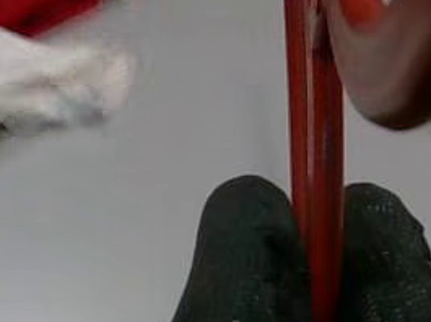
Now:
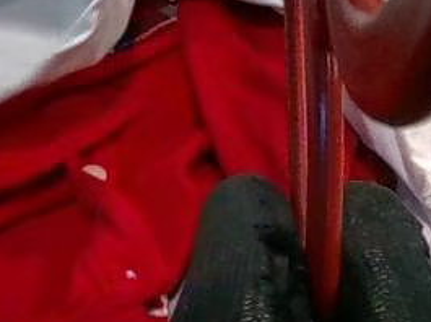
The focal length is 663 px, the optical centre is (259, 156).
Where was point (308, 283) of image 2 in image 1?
on the gripper
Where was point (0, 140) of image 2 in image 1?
out of view
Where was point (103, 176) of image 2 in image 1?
out of view
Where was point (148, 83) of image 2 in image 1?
out of view
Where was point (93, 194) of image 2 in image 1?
out of view
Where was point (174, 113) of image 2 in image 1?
out of view
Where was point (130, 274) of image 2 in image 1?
out of view
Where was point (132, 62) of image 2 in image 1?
out of view
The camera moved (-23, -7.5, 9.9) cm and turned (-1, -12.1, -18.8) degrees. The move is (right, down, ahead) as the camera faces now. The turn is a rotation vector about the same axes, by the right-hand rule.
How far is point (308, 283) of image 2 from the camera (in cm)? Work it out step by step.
Match in image 1: it moves with the camera, so can't triangulate
Depth by eye: about 6.9 cm
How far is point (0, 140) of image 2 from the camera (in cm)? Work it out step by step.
Match in image 1: out of view, so can't triangulate
Depth by eye: about 25.2 cm
